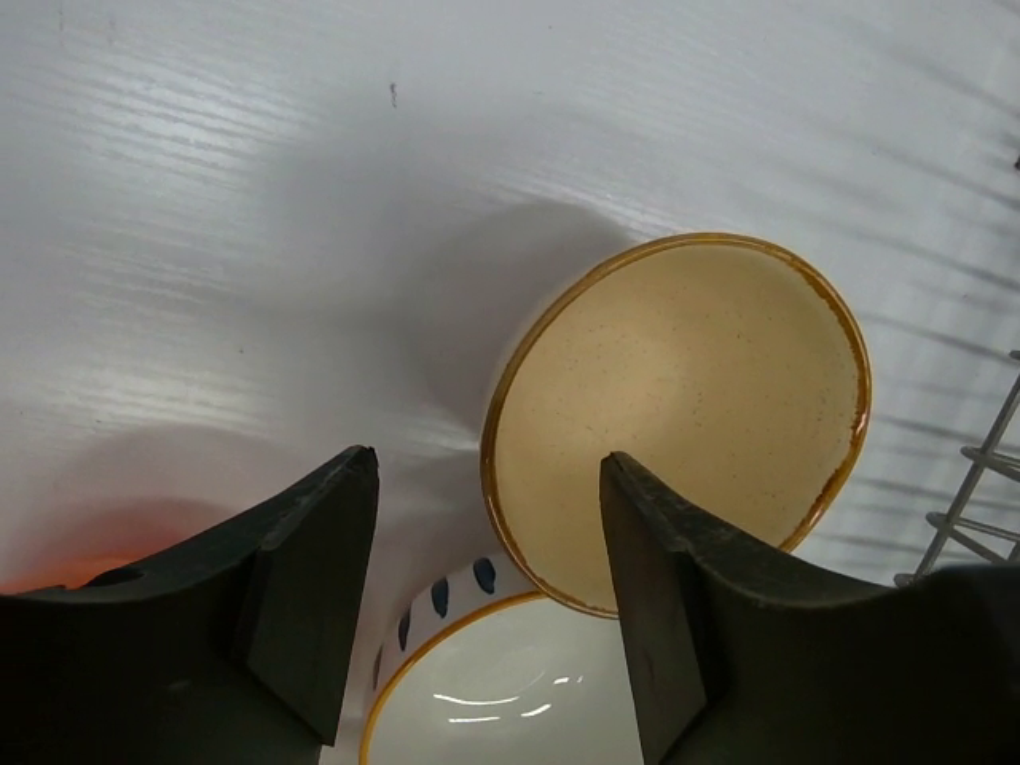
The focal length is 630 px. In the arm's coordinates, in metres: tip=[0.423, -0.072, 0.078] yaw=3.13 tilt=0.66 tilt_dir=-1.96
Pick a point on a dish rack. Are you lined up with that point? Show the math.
Dish rack: pixel (950, 525)
Where the gripper would land, going straight down: (487, 454)
Error right in the image ≈ 0.229 m
Error up in the image ≈ -0.082 m
Image right, in the arm's axes = (cos(yaw), sin(yaw)) = (cos(3.13), sin(3.13)) = (-1.000, 0.012)
Image up, in the arm's axes = (-sin(yaw), cos(yaw)) = (-0.012, -1.000)
Move = error right * image right + error up * image up = 0.229 * (-1.000, 0.012) + (-0.082) * (-0.012, -1.000) = (-0.228, 0.085) m
Target = tip + move = (0.423, -0.072) + (-0.228, 0.085) = (0.195, 0.013) m
Distance to move = sqrt((-0.228)^2 + 0.085^2) = 0.243 m
Lined up (within 0.02 m)? 0.243 >= 0.02, so no
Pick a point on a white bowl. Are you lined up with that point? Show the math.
White bowl: pixel (512, 678)
Where the gripper would land, going straight down: (487, 454)
Error right in the image ≈ 0.023 m
Error up in the image ≈ -0.126 m
Image right, in the arm's axes = (cos(yaw), sin(yaw)) = (cos(3.13), sin(3.13)) = (-1.000, 0.012)
Image up, in the arm's axes = (-sin(yaw), cos(yaw)) = (-0.012, -1.000)
Move = error right * image right + error up * image up = 0.023 * (-1.000, 0.012) + (-0.126) * (-0.012, -1.000) = (-0.021, 0.126) m
Target = tip + move = (0.423, -0.072) + (-0.021, 0.126) = (0.402, 0.054) m
Distance to move = sqrt((-0.021)^2 + 0.126^2) = 0.128 m
Lined up (within 0.02 m)? 0.128 >= 0.02, so no
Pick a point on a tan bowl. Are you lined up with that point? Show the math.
Tan bowl: pixel (706, 357)
Where the gripper would land, going straight down: (487, 454)
Error right in the image ≈ 0.086 m
Error up in the image ≈ 0.009 m
Image right, in the arm's axes = (cos(yaw), sin(yaw)) = (cos(3.13), sin(3.13)) = (-1.000, 0.012)
Image up, in the arm's axes = (-sin(yaw), cos(yaw)) = (-0.012, -1.000)
Move = error right * image right + error up * image up = 0.086 * (-1.000, 0.012) + 0.009 * (-0.012, -1.000) = (-0.086, -0.008) m
Target = tip + move = (0.423, -0.072) + (-0.086, -0.008) = (0.337, -0.080) m
Distance to move = sqrt((-0.086)^2 + (-0.008)^2) = 0.086 m
Lined up (within 0.02 m)? 0.086 >= 0.02, so no
